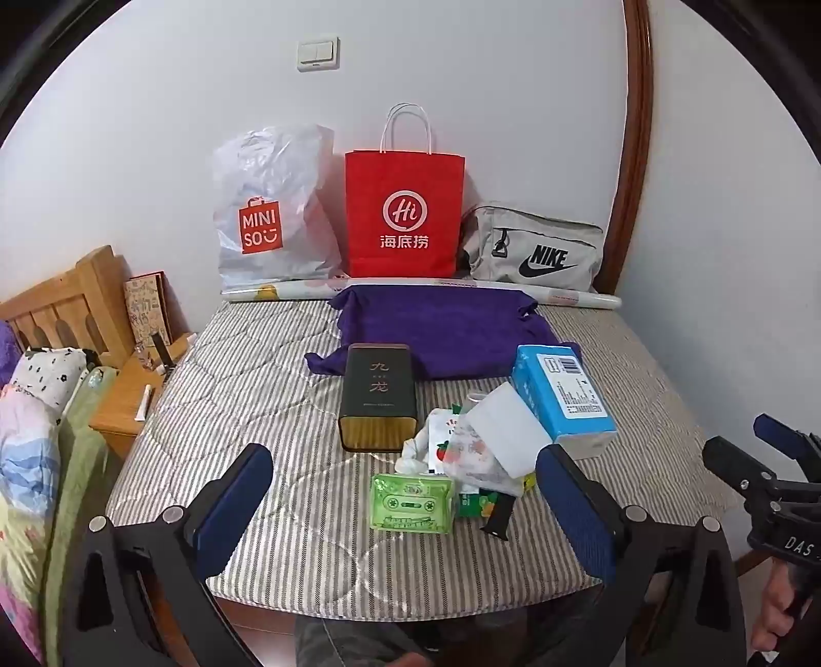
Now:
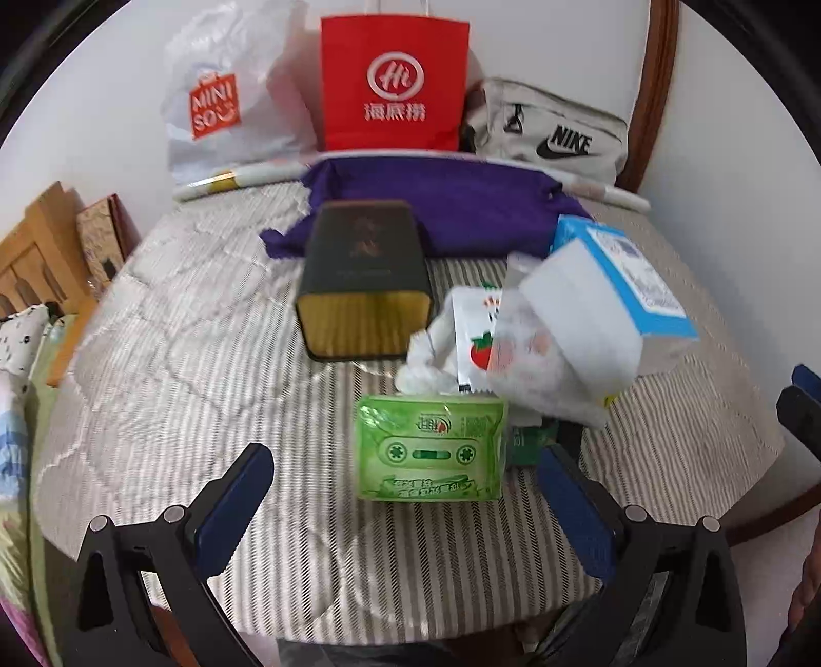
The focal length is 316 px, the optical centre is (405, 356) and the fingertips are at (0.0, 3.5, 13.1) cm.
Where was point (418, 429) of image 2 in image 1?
[405, 492]
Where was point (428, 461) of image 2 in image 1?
[409, 508]
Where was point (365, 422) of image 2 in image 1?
[376, 487]
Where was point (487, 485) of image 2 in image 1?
[442, 524]
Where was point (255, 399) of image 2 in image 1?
[308, 471]
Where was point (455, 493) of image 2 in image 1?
[424, 527]
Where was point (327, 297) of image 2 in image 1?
[355, 418]
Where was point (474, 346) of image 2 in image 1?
[439, 448]
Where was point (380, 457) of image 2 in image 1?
[384, 506]
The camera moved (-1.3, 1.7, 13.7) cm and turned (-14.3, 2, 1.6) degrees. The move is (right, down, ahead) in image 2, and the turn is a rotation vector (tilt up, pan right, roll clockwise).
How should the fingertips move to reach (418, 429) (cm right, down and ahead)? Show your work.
Same point in image 1: (405, 492)
Lens distortion: too large to triangulate
Depth: about 14.1 cm
Right of the camera = (x - centre x) * depth / focal length = (418 - 405) * 14.1 / 316 = 0.6 cm
Down from the camera = (y - centre y) * depth / focal length = (429 - 356) * 14.1 / 316 = 3.3 cm
Offset = (right, down, depth) - fingertips = (0.6, 3.3, 14.1) - (0.0, 3.5, 13.1) = (0.6, -0.2, 1.0) cm
Between the fingers? maybe
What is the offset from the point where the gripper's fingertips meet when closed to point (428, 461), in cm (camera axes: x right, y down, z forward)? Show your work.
Same point in image 1: (409, 508)
Lens distortion: too large to triangulate
Depth: about 14.0 cm
Right of the camera: about 1.1 cm
Down from the camera: about 4.9 cm
Offset = (right, down, depth) - fingertips = (1.1, 4.9, 14.0) - (0.0, 3.5, 13.1) = (1.1, 1.4, 0.9) cm
Between the fingers? maybe
